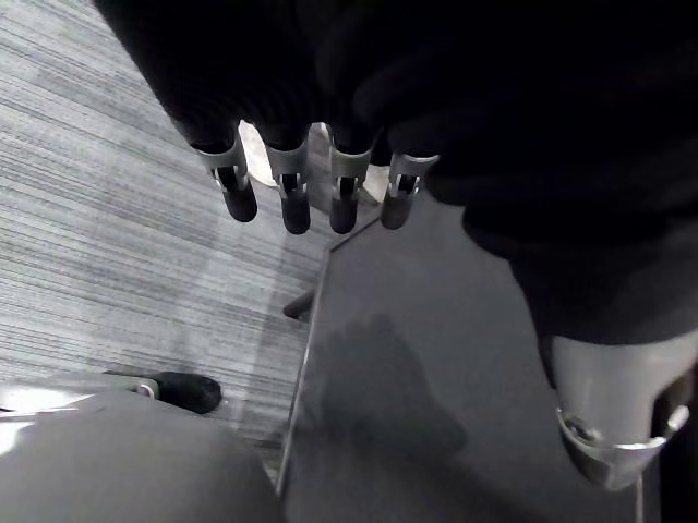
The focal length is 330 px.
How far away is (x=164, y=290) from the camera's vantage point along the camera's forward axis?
0.56 meters

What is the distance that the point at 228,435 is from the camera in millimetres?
179

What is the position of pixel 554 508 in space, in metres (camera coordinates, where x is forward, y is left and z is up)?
(0.139, -0.083, -0.100)

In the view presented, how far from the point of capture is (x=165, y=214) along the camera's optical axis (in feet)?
1.88

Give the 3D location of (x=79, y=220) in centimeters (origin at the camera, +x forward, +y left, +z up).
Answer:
(51.6, 43.8, 7.9)

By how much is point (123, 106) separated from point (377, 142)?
2.096ft

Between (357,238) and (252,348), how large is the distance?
359mm

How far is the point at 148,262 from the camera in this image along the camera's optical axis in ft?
1.81

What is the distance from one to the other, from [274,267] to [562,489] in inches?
22.98

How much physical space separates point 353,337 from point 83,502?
222 millimetres

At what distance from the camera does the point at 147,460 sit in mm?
134

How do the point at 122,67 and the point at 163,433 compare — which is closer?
the point at 163,433

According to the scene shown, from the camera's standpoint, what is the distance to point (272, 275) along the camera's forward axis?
0.65m

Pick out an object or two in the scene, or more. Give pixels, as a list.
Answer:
- dim dark grey flat panel (435, 328)

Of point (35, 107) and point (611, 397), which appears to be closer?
point (611, 397)

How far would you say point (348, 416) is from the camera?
0.939ft

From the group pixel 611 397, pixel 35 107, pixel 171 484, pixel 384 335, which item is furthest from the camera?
pixel 35 107

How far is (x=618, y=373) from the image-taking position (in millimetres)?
66
